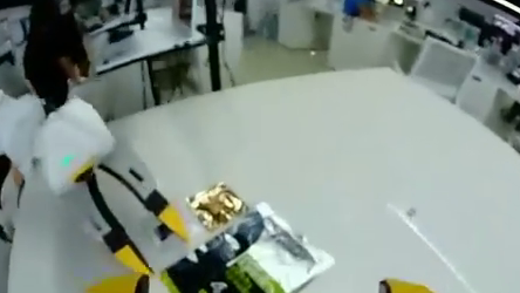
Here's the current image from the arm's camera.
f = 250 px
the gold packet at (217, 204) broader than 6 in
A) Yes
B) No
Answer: B
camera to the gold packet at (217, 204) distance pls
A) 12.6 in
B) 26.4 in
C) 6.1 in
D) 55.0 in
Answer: A
